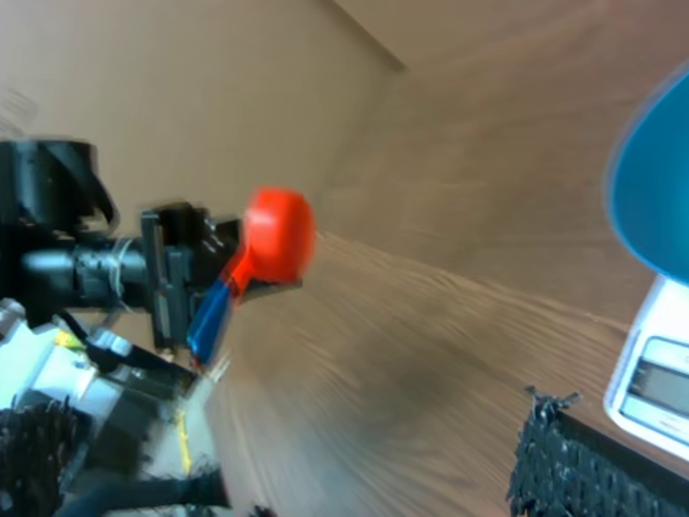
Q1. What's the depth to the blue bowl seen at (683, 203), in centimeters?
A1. approximately 28.0cm

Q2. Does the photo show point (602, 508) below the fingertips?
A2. yes

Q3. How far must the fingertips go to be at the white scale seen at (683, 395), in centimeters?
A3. approximately 28.4cm

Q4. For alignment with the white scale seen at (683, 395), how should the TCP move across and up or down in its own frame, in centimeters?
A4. 22.1cm right, then 11.2cm down

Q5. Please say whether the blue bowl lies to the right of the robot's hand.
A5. yes

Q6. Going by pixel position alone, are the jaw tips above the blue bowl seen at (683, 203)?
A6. no

